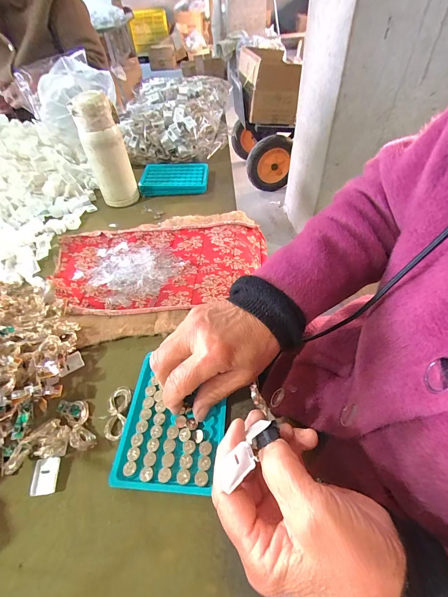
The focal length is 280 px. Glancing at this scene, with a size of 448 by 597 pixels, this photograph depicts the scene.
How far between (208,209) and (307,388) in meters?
0.341

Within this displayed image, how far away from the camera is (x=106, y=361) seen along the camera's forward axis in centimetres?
32.9

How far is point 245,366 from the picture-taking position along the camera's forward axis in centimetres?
24.2

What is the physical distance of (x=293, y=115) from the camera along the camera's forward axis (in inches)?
63.14

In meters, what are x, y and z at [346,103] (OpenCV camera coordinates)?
(0.419, -0.663, 0.964)

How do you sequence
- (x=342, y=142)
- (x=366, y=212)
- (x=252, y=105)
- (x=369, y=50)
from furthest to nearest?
(x=252, y=105) → (x=342, y=142) → (x=369, y=50) → (x=366, y=212)

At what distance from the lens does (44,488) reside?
243 millimetres

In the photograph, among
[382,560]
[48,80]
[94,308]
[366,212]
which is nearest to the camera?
[382,560]

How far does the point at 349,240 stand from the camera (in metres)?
0.290

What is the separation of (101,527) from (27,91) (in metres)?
0.960

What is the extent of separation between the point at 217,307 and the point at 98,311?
7.02 inches

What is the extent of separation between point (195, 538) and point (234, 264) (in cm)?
30.7

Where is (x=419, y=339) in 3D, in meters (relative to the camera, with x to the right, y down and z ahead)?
(0.166, 0.034, 0.240)

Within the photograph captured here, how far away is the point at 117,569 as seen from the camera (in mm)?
210

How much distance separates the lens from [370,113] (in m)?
0.992

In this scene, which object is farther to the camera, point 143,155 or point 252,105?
point 252,105

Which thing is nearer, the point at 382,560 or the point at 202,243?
the point at 382,560

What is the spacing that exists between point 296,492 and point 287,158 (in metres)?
1.872

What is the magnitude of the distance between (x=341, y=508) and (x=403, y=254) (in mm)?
221

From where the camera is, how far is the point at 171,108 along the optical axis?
0.606 m

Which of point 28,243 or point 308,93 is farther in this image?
point 308,93

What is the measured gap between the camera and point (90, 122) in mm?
438

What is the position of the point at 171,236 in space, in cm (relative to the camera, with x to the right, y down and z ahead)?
(-8.5, -10.1, 45.8)
